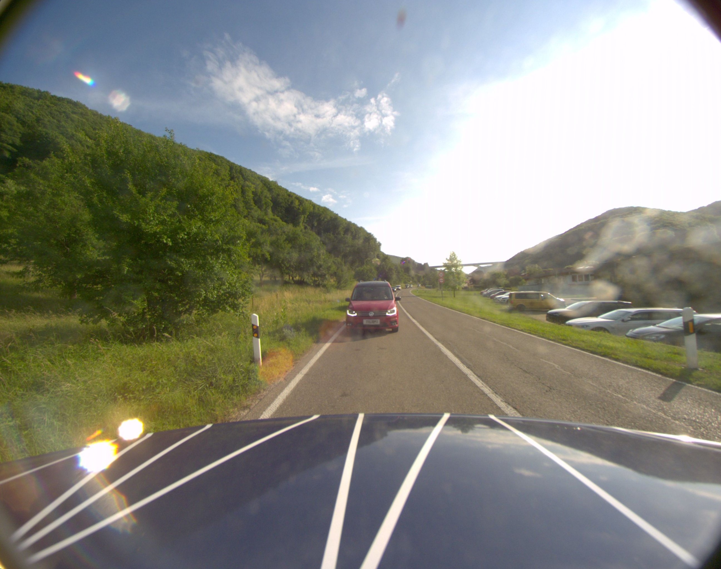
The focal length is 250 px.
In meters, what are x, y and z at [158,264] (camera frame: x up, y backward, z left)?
(0.65, -7.35, 5.89)

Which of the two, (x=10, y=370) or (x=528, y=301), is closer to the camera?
(x=10, y=370)

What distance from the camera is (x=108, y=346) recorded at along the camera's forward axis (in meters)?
6.16

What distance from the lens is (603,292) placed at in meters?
31.0

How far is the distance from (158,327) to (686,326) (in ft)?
39.2

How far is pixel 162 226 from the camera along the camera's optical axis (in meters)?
7.21

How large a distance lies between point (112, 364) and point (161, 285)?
12.6 ft

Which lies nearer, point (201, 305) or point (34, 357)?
point (34, 357)

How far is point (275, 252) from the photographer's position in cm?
3134

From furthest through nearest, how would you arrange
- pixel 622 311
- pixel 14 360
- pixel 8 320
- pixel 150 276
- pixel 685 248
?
1. pixel 685 248
2. pixel 622 311
3. pixel 8 320
4. pixel 150 276
5. pixel 14 360

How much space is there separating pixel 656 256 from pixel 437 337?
3410 centimetres

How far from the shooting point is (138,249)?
23.3ft

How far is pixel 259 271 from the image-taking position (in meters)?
25.5

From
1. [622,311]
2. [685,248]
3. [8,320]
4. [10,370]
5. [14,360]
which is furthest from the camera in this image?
[685,248]

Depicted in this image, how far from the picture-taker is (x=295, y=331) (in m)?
8.47

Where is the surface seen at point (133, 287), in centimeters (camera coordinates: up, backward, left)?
(1, -675, 610)

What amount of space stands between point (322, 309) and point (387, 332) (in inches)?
368

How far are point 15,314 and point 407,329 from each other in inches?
656

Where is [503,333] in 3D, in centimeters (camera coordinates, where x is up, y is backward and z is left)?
(-157, -858, -479)

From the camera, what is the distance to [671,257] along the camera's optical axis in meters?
26.0

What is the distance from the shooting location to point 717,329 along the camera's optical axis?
4.22 meters

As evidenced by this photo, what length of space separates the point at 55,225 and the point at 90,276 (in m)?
12.8

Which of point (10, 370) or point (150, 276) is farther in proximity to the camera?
point (150, 276)
